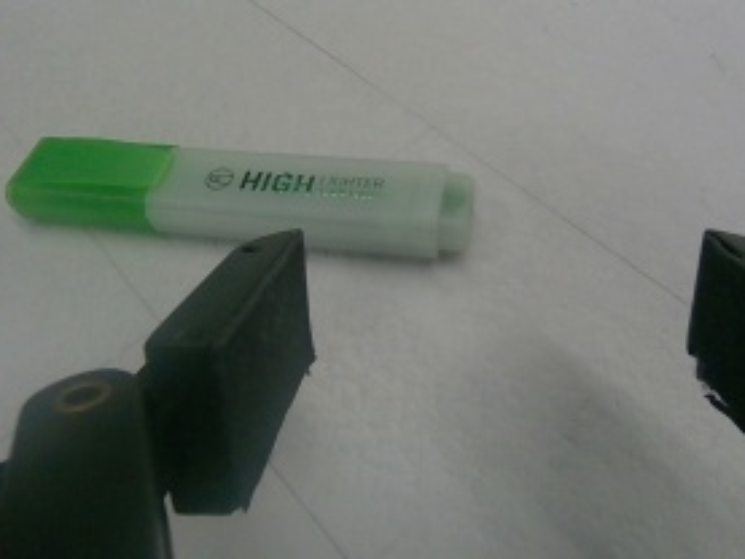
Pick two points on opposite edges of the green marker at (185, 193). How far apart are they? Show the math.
Real size ≈ 12.2 cm
Opposite edges: (9, 180), (471, 215)
Size in the image = √((471 - 9)² + (215 - 180)²) = 463 px
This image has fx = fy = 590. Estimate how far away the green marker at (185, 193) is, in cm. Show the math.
Depth = focal length × real size / size in the image = 590 × 12.2 / 463 = 15.5 cm
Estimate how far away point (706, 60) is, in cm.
19.9
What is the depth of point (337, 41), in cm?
20.7
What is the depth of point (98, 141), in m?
0.159
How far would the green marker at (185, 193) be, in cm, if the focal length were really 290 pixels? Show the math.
Depth = focal length × real size / size in the image = 290 × 12.2 / 463 = 7.6 cm
